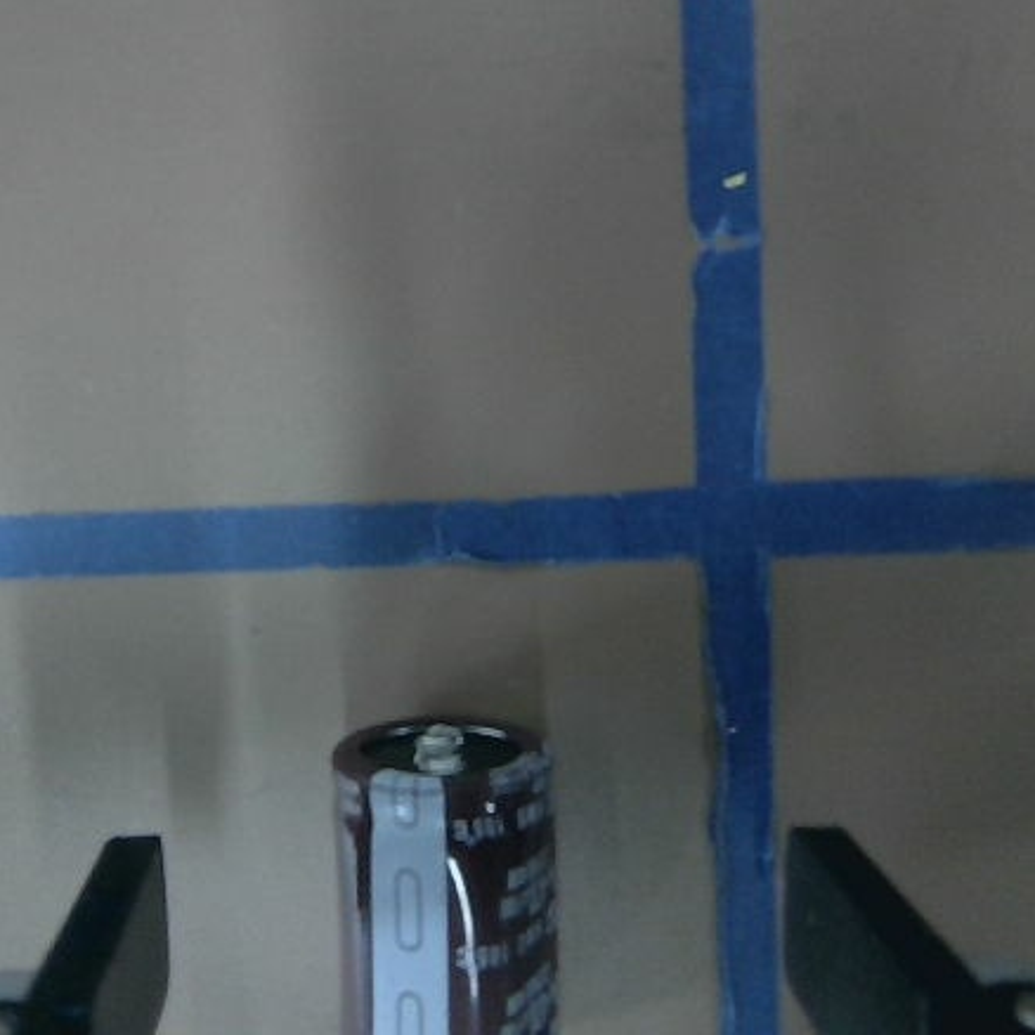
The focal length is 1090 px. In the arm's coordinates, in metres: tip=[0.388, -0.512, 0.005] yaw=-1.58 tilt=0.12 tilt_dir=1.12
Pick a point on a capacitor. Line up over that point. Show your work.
Capacitor: pixel (443, 880)
Going straight down, the gripper lands at: (467, 864)
Offset right in the image: about -0.001 m
Offset up in the image: about 0.009 m
Image right, in the arm's axes = (cos(yaw), sin(yaw)) = (cos(-1.58), sin(-1.58)) = (-0.009, -1.000)
Image up, in the arm's axes = (-sin(yaw), cos(yaw)) = (1.000, -0.009)
Move = offset right * image right + offset up * image up = -0.001 * (-0.009, -1.000) + 0.009 * (1.000, -0.009) = (0.009, 0.001) m
New position = tip + move = (0.388, -0.512) + (0.009, 0.001) = (0.397, -0.511) m
Length of the move = sqrt(0.009^2 + 0.001^2) = 0.009 m
Lined up to begin with (within 0.02 m)? 0.009 < 0.02, so yes
